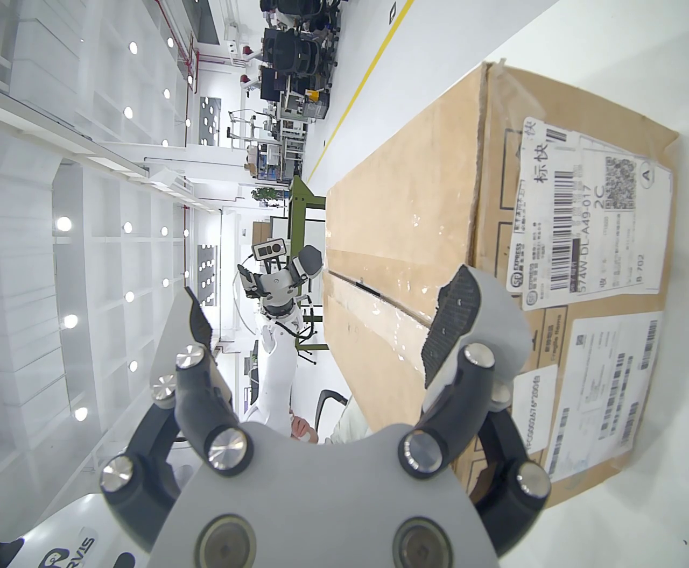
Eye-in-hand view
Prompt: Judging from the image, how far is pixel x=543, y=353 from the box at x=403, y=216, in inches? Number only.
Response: 4.1

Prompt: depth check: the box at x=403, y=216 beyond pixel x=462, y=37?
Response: no

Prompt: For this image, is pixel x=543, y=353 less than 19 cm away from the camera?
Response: yes

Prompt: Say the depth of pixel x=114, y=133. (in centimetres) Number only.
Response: 423.5

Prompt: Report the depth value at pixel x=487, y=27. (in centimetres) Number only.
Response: 98.7

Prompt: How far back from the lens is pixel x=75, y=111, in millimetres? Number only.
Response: 3381

